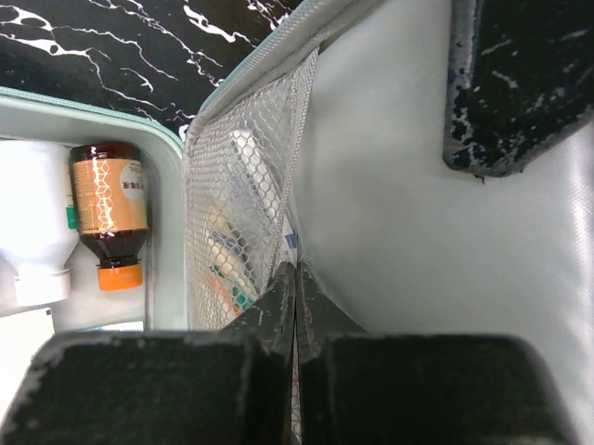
Prompt: The spot at pixel [50, 246] or the spot at pixel [476, 297]: which one is nearer the camera?
Response: The spot at pixel [476, 297]

Prompt: I'm checking: the spot at pixel [423, 116] further than 4 centimeters from the camera? Return a boolean.
Response: True

Prompt: Could you estimate how far the spot at pixel [29, 321] is from the camera, in centimeters?
Response: 22.3 centimeters

Prompt: Compute the depth of the spot at pixel [415, 44] in camera coordinates. Use centimeters.
Response: 7.7 centimeters

Prompt: Distance, the spot at pixel [56, 43] to the spot at pixel [141, 307], in centimeters?
Response: 20.7 centimeters

Prompt: Please report the distance between the lens and the spot at pixel [141, 307]. Use centimeters.
Response: 28.1 centimeters

Prompt: What's the depth of the spot at pixel [56, 43] in this frame, in centimeters?
Response: 26.6 centimeters

